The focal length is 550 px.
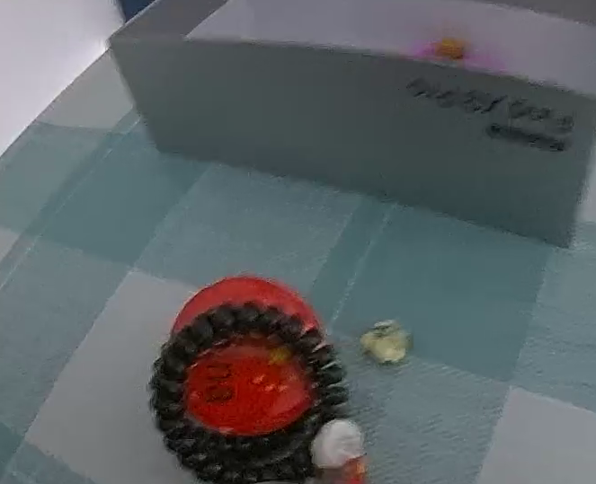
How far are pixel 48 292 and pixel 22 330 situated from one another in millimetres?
19

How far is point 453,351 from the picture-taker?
156 millimetres

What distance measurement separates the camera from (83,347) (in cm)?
18.6

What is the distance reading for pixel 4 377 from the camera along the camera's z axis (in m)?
0.19

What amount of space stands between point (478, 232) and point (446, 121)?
4.4 centimetres

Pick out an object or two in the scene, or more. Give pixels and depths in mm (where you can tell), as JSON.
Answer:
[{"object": "red disc", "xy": [243, 391], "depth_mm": 136}, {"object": "black bead bracelet", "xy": [184, 414]}]

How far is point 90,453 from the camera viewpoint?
158 mm

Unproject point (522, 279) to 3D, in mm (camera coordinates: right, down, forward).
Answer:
(72, 10, 168)

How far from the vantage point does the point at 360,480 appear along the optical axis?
0.411 feet

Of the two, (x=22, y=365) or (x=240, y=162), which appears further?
(x=240, y=162)

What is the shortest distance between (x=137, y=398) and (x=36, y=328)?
0.201 feet

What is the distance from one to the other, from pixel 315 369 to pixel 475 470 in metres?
0.05

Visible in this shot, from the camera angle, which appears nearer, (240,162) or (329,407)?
(329,407)

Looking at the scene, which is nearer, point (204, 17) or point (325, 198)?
point (325, 198)

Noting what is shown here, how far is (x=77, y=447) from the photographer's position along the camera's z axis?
160 mm

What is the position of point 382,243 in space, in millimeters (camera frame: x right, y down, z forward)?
(29, 0, 189)

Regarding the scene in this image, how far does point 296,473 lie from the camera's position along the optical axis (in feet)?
0.43

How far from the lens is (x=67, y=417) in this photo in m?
0.17
